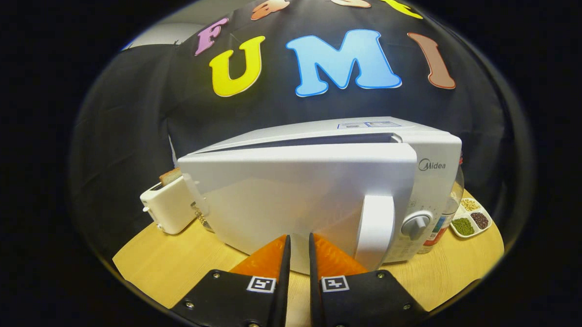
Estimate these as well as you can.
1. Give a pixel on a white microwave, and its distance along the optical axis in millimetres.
x=327, y=186, 111 millimetres
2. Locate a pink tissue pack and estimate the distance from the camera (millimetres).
Pink tissue pack not found
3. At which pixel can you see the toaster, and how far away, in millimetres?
x=168, y=208, 352 millimetres
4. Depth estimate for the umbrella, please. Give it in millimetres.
Umbrella not found
